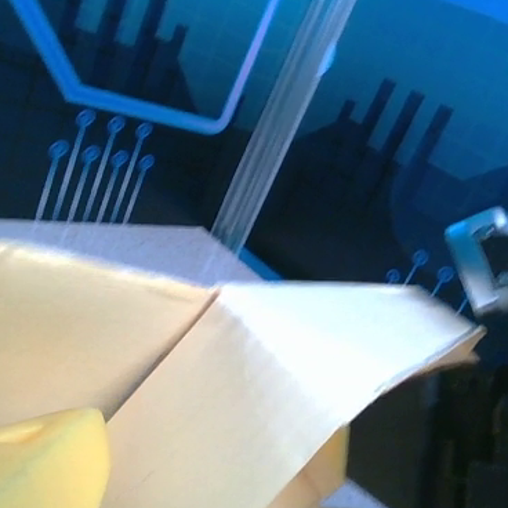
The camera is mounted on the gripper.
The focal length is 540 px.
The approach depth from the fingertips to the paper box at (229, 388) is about 0.9 centimetres.
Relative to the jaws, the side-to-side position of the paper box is 1.8 centimetres to the left.
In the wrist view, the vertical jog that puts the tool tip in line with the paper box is 0.4 centimetres up.
